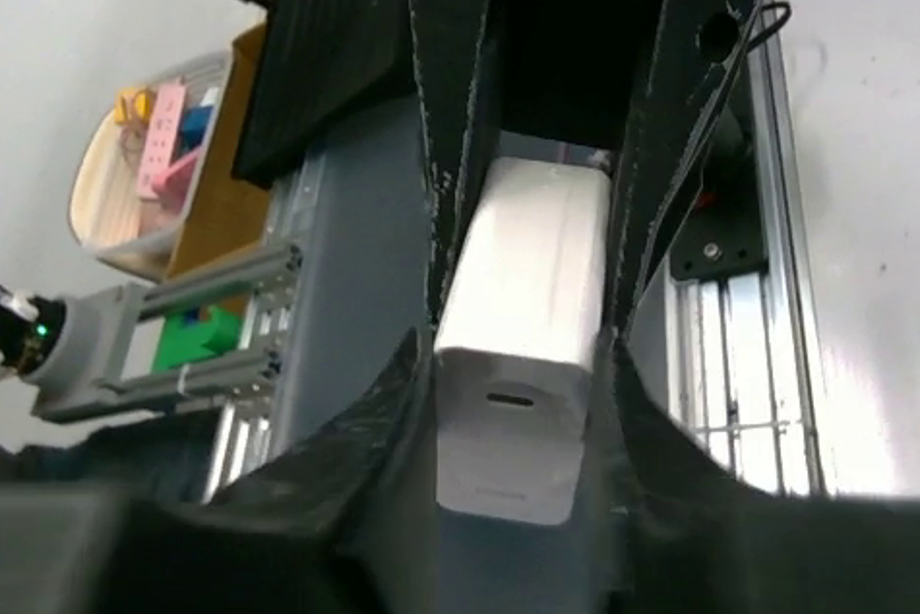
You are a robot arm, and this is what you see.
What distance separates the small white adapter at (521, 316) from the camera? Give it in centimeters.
13.2 cm
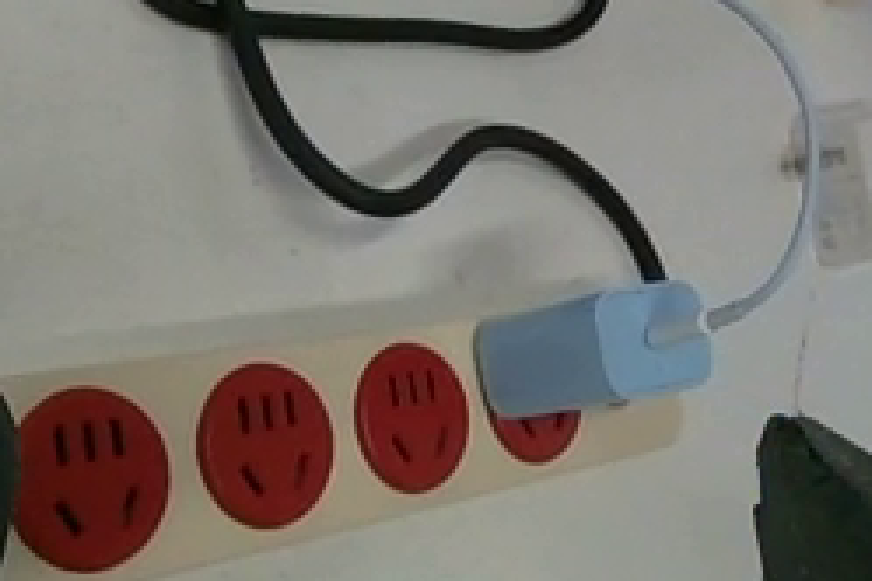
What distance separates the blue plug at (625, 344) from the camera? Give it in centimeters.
33.3 cm
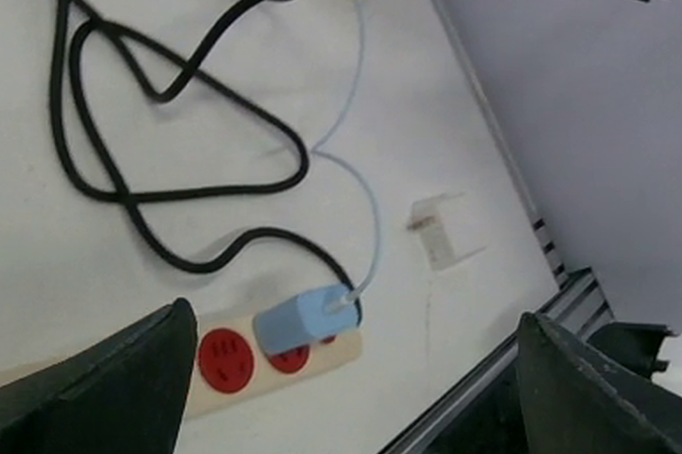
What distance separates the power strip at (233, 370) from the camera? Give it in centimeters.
38.3 cm
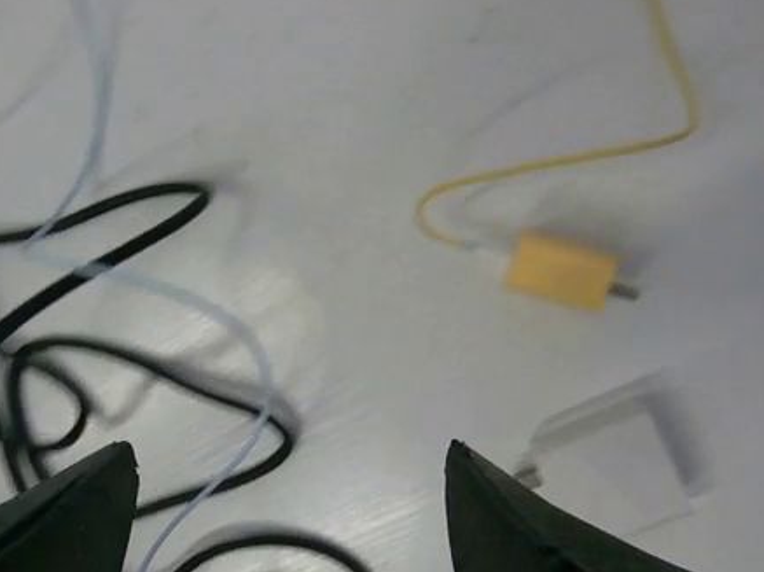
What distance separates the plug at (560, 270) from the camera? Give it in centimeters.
29.6 cm
